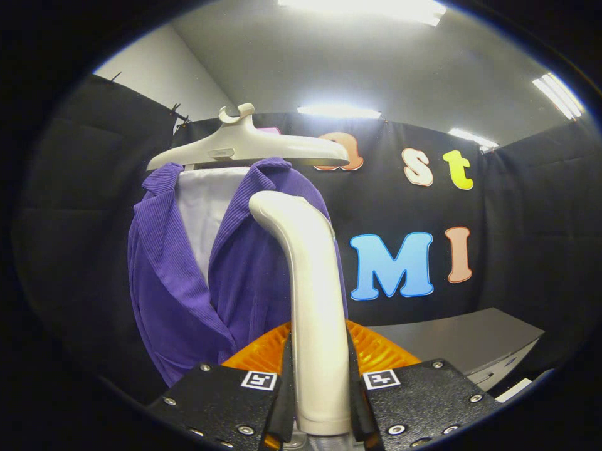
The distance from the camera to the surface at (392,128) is 92.1 cm.
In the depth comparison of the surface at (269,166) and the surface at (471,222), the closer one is the surface at (269,166).
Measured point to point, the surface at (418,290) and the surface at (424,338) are 39.1 cm apart.
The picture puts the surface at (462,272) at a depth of 72.4 cm.
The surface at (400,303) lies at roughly 71.8 cm from the camera.
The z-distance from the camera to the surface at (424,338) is 37.5 cm.
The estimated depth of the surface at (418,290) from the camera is 72.2 cm.
